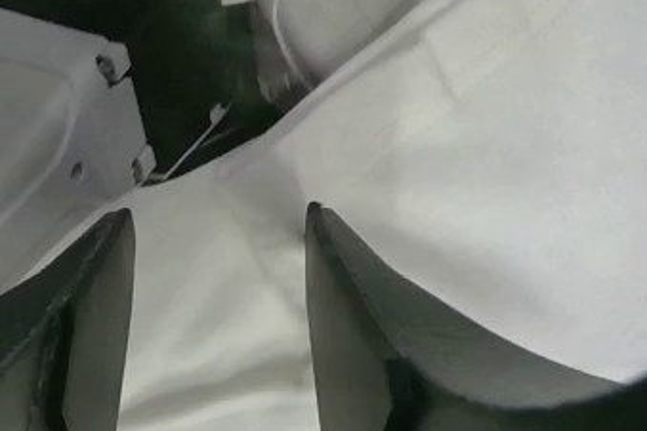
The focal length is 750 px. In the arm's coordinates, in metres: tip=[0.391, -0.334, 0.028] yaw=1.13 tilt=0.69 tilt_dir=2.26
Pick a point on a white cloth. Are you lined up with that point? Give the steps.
White cloth: at (581, 147)
Where the gripper would land, going straight down: (198, 208)
Error right in the image: about 0.104 m
Error up in the image: about 0.003 m
Image right, in the arm's axes = (cos(yaw), sin(yaw)) = (cos(1.13), sin(1.13)) = (0.427, 0.904)
Image up, in the arm's axes = (-sin(yaw), cos(yaw)) = (-0.904, 0.427)
Move = error right * image right + error up * image up = 0.104 * (0.427, 0.904) + 0.003 * (-0.904, 0.427) = (0.042, 0.095) m
Goal = tip + move = (0.391, -0.334) + (0.042, 0.095) = (0.433, -0.239) m
Length of the move = sqrt(0.042^2 + 0.095^2) = 0.104 m
Lined up (within 0.02 m)? 0.104 >= 0.02, so no
